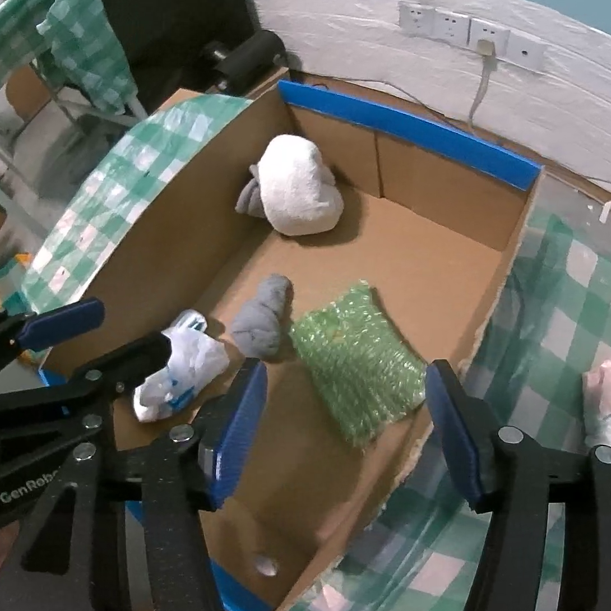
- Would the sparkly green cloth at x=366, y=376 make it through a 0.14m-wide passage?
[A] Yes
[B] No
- [A] Yes
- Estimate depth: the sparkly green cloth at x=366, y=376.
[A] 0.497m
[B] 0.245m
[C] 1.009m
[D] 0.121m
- [B] 0.245m
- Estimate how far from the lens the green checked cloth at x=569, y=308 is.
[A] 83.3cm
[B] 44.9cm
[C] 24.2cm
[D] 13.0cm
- [C] 24.2cm
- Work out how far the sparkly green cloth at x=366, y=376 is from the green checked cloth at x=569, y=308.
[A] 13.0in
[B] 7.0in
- [B] 7.0in
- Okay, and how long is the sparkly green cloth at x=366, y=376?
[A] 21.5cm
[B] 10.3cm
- [B] 10.3cm
